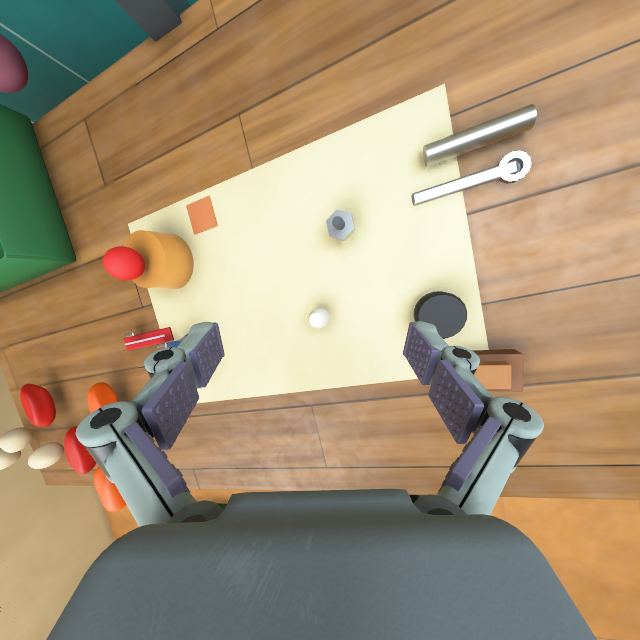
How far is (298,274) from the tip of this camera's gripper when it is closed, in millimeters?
289

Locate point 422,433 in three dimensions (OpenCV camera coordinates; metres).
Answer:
(0.172, 0.191, 0.403)

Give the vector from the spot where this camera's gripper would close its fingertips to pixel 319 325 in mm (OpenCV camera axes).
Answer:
(2, -1, 244)

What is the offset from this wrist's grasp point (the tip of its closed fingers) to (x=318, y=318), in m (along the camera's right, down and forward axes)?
(0.001, -0.013, 0.243)

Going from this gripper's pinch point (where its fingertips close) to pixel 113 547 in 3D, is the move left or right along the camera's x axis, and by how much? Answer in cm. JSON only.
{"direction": "left", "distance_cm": 3.1}

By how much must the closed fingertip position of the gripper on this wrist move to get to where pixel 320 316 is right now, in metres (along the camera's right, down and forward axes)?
(0.004, -0.016, 0.241)

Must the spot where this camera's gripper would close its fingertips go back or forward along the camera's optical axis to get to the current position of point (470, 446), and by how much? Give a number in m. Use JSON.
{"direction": "back", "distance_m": 0.070}

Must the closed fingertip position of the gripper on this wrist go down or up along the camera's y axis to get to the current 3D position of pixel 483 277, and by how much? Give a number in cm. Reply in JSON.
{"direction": "up", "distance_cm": 7.1}

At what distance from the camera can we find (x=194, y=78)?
41.0 cm

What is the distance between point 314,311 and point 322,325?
0.086 feet

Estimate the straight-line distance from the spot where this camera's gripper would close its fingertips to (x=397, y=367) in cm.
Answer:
29.3

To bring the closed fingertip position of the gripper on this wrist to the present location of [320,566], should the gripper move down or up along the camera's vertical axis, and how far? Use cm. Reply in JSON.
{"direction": "down", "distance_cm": 2.7}

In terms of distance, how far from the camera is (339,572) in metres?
0.036

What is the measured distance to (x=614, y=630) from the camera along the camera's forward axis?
3.670 ft

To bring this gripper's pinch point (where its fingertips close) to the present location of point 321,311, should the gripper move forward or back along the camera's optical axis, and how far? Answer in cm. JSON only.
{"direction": "forward", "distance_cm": 24.7}

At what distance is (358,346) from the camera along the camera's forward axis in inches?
15.95

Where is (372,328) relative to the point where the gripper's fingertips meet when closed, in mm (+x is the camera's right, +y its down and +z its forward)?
(89, 4, 254)

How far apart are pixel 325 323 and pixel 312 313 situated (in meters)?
0.027

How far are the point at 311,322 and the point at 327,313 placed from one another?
0.109 ft

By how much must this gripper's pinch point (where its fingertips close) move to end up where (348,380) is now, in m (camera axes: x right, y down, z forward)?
(0.053, 0.096, 0.280)
